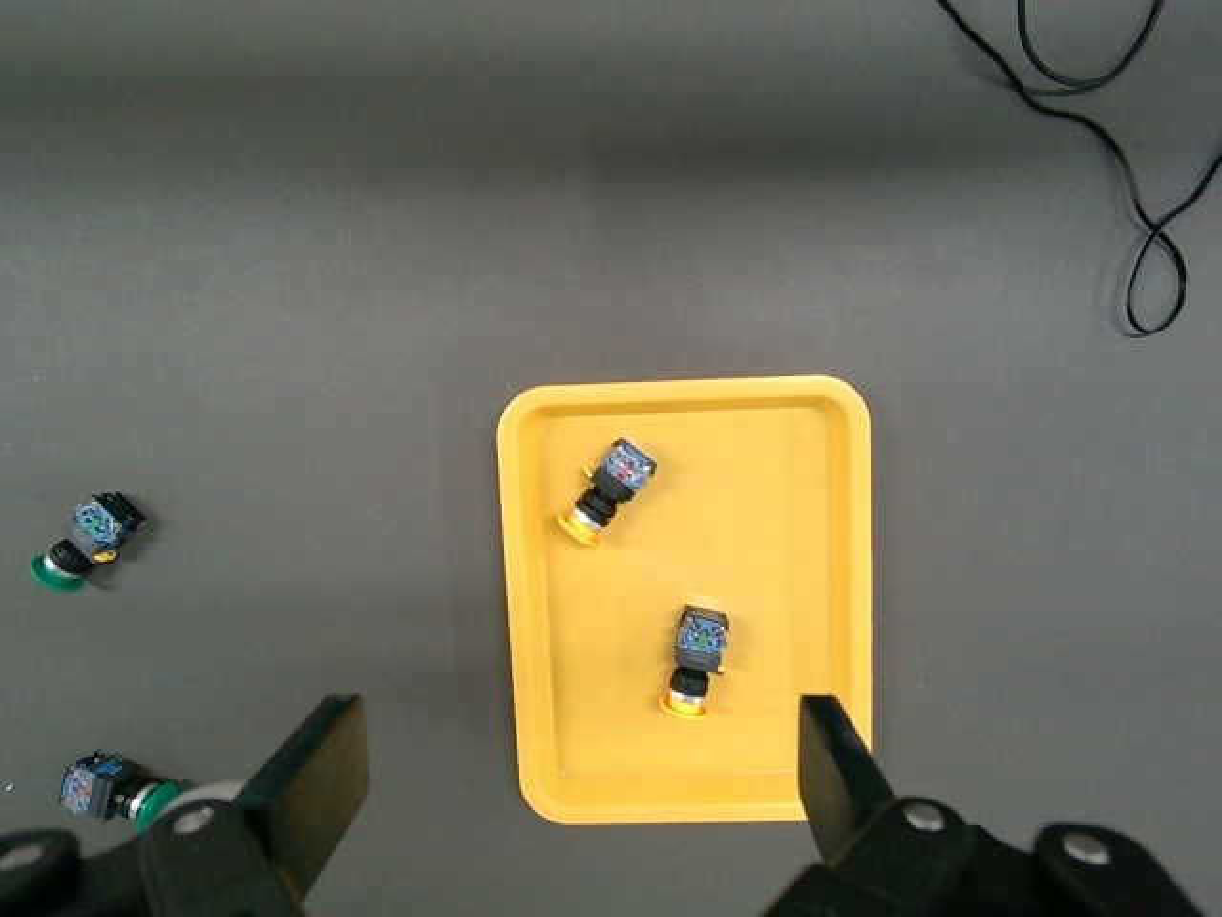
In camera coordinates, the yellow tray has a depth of fifty-six centimetres.
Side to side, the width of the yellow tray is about twenty-six centimetres.
